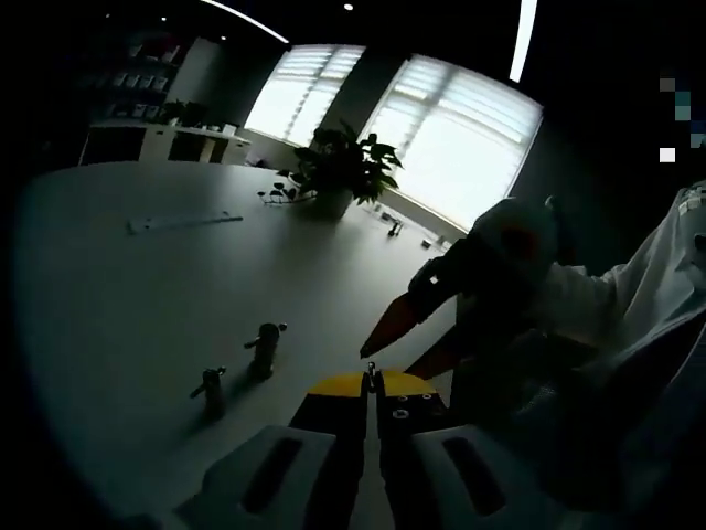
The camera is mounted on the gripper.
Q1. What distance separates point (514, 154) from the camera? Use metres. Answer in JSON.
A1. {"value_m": 1.9}

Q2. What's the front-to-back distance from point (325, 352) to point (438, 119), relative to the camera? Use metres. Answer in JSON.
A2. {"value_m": 1.8}

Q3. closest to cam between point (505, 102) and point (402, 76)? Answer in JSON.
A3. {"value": "point (505, 102)"}

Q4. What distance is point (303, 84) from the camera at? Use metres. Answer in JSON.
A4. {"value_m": 2.7}

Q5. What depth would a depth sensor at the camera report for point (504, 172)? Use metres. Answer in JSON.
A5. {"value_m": 2.0}

